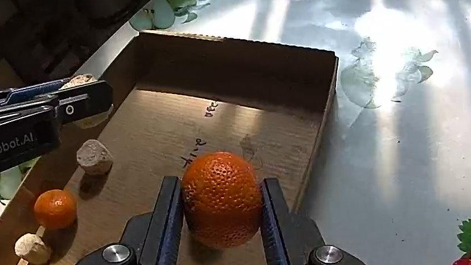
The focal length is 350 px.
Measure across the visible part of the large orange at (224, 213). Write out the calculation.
True size ≈ 3.5 cm
Opposite edges: (215, 152), (229, 247)
Size in the image = √((229 - 215)² + (247 - 152)²) = 96 px
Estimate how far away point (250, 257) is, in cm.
20.7
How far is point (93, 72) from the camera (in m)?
0.357
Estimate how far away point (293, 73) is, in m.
0.289
